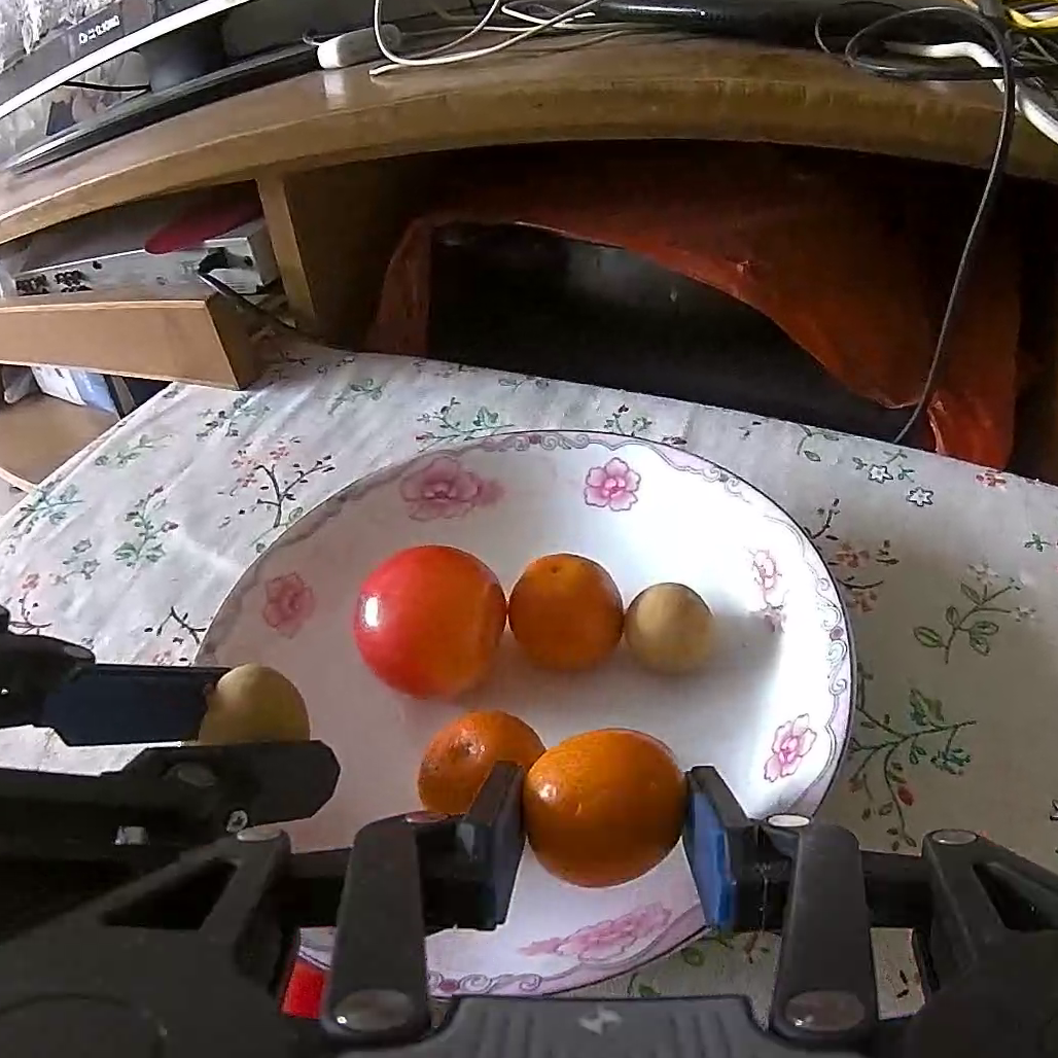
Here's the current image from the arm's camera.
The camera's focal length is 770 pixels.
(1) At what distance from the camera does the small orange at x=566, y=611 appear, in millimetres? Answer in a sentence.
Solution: The small orange at x=566, y=611 has a depth from the camera of 208 millimetres.
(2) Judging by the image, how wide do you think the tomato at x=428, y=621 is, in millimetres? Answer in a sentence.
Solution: The physical width of the tomato at x=428, y=621 comes out to 41 millimetres.
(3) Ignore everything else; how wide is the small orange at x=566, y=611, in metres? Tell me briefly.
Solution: Measured across, the small orange at x=566, y=611 comes to 0.032 metres.
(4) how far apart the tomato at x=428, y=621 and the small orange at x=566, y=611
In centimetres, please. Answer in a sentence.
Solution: Going straight from the tomato at x=428, y=621 to the small orange at x=566, y=611 covers 3.7 centimetres.
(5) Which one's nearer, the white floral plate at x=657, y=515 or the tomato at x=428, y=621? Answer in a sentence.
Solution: When the white floral plate at x=657, y=515 and the tomato at x=428, y=621 are compared by distance to the camera, the closer is the tomato.
